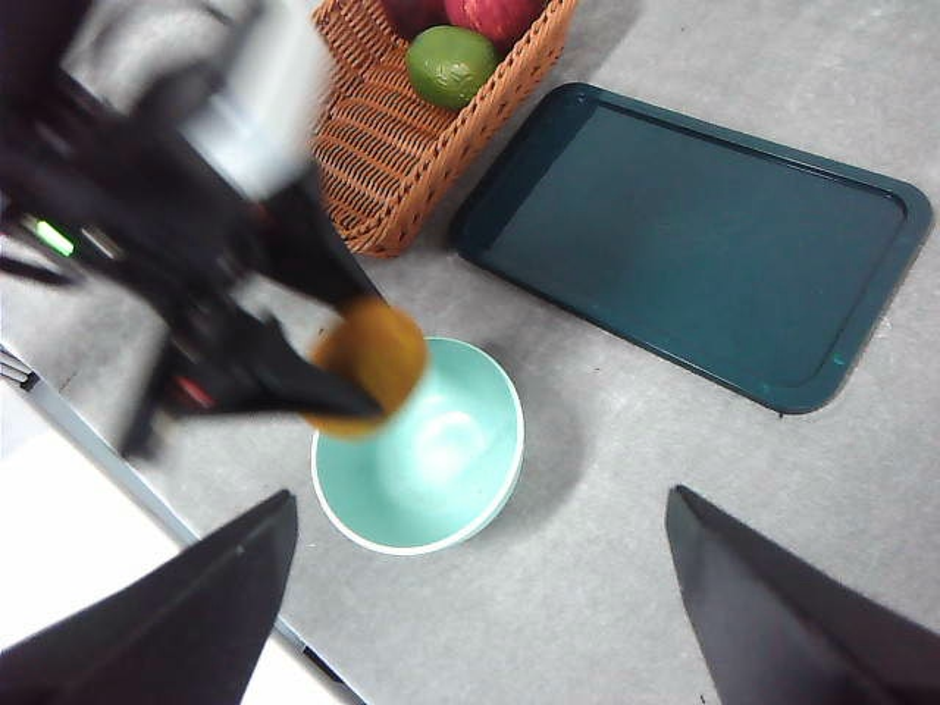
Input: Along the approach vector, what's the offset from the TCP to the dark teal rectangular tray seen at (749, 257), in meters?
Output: 0.290 meters forward.
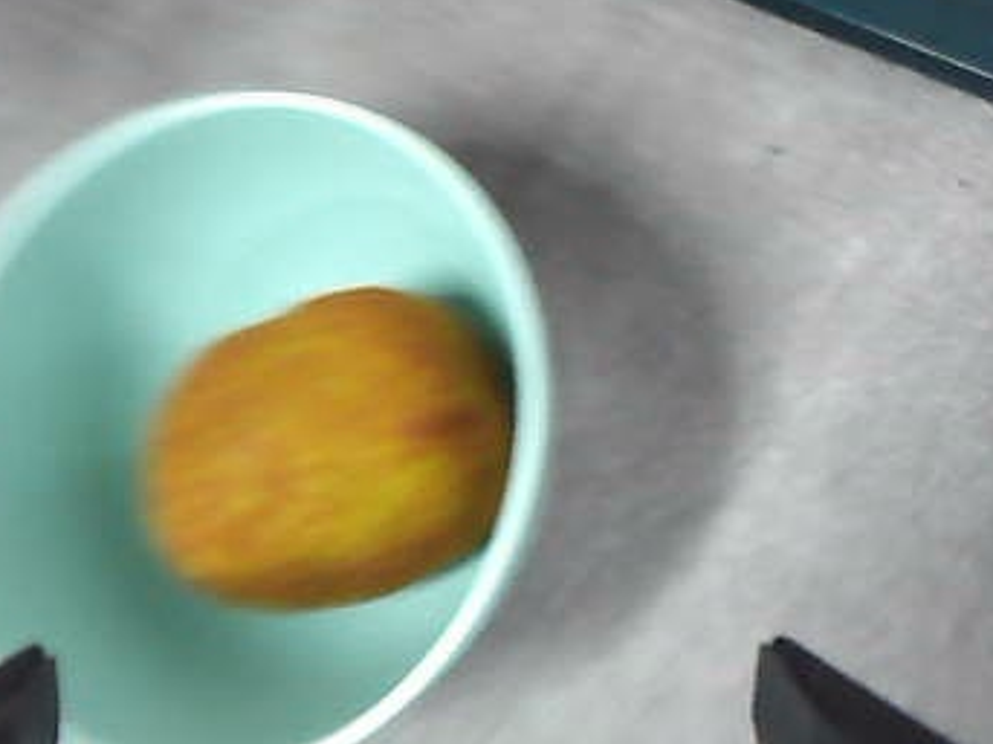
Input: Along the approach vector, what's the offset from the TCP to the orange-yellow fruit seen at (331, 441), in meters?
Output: 0.100 meters forward.
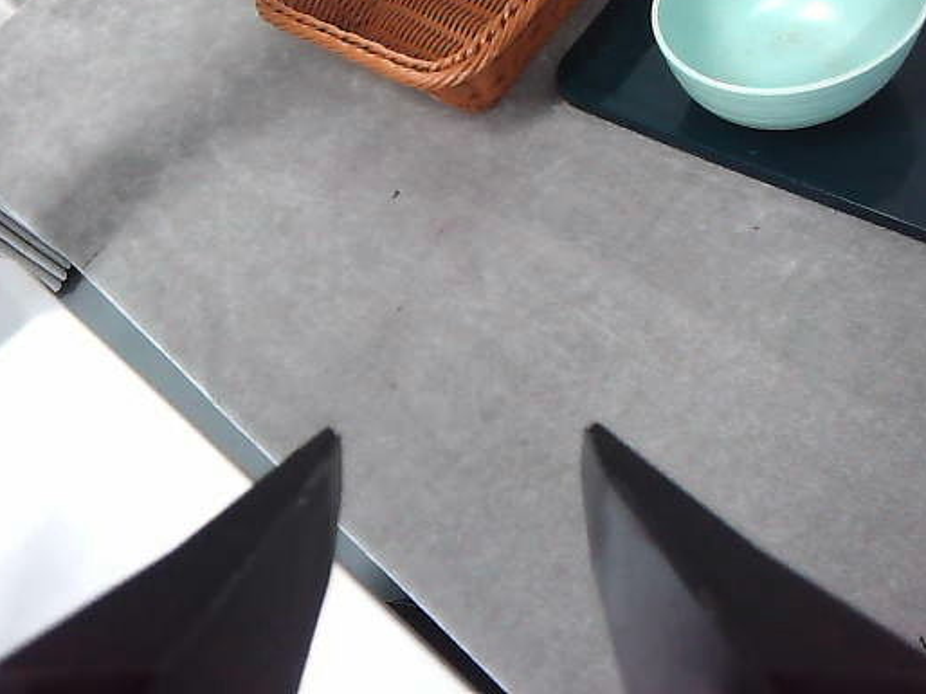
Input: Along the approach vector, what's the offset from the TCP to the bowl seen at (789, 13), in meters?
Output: 0.334 meters forward.
